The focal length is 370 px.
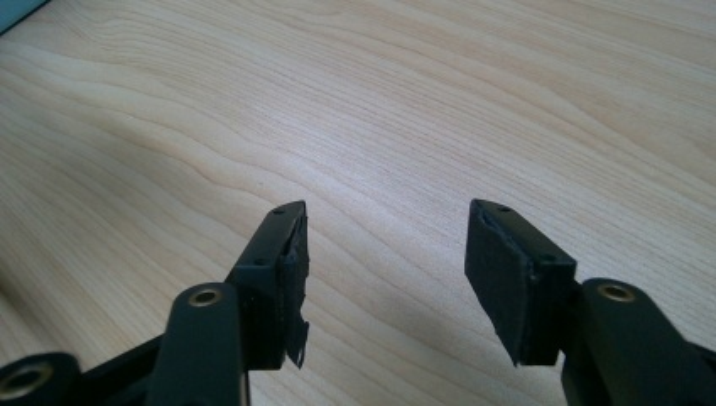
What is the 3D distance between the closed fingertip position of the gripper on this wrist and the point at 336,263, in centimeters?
4.6

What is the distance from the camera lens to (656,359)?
0.169ft

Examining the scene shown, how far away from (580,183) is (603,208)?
14 millimetres

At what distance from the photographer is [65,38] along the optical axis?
0.240 meters

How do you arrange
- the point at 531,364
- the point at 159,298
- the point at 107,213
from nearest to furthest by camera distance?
the point at 531,364, the point at 159,298, the point at 107,213

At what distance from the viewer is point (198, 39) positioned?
0.736 feet

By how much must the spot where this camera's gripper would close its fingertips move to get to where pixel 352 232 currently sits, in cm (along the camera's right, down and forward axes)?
(-1.1, 0.6, 4.4)

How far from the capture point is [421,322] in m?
0.137

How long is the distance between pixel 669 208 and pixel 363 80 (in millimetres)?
147

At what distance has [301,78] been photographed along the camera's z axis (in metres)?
0.200

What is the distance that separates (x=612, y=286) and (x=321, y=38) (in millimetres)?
195

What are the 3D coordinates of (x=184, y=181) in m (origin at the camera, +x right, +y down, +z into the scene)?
(-0.083, -0.010, 0.177)

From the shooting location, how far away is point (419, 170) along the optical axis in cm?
16.6

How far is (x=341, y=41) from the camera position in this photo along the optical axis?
210mm

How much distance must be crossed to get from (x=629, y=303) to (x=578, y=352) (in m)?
0.012

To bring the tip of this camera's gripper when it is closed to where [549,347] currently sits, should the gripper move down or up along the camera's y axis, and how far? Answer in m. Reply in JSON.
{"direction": "down", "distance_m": 0.022}

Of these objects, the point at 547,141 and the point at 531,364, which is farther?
the point at 547,141

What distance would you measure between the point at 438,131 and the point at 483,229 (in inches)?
3.80

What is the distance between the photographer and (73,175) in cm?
18.6

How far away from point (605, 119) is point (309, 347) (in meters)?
0.164

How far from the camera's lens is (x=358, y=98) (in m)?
0.189

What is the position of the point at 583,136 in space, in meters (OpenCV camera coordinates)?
(0.102, -0.030, 0.165)

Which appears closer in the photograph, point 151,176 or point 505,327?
point 505,327

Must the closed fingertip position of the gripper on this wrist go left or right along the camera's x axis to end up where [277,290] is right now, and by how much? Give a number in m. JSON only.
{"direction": "left", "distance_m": 0.024}

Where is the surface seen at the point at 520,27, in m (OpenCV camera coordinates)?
(0.089, -0.095, 0.199)

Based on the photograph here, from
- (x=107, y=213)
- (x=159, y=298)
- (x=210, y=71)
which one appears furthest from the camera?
(x=210, y=71)

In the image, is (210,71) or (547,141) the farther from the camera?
(210,71)
